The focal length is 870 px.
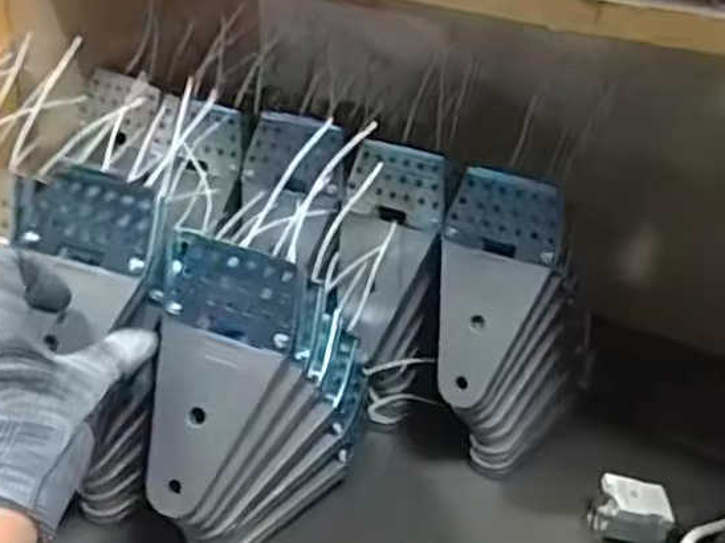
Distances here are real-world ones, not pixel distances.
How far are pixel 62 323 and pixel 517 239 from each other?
25.1cm

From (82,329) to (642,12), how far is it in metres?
0.296

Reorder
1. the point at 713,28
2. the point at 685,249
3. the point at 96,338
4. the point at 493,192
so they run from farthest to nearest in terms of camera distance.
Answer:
the point at 685,249 → the point at 493,192 → the point at 96,338 → the point at 713,28

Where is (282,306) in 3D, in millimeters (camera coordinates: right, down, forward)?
(-40, 18, 439)

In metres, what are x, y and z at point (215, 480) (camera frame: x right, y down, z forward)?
(-0.074, 0.106, 0.443)

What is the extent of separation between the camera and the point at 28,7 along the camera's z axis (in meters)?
0.582

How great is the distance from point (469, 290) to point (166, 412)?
0.187 metres

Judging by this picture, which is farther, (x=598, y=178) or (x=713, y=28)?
(x=598, y=178)

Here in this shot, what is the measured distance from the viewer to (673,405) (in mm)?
615

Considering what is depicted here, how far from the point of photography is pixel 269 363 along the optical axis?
1.433 ft

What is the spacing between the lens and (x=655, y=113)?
65.0 centimetres

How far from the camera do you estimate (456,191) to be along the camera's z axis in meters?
0.519

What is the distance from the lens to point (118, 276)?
0.430 metres

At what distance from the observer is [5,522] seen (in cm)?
33.4

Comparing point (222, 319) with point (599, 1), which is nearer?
point (599, 1)

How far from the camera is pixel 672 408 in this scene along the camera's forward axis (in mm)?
613

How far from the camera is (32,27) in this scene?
22.99 inches

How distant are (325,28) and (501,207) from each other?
0.315 meters

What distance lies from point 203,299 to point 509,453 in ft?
0.764

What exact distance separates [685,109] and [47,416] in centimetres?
49.7

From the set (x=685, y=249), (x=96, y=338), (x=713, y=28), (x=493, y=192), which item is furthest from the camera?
(x=685, y=249)

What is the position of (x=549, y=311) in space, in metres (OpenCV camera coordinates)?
(0.114, 0.025, 0.532)

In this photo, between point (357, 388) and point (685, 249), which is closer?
point (357, 388)
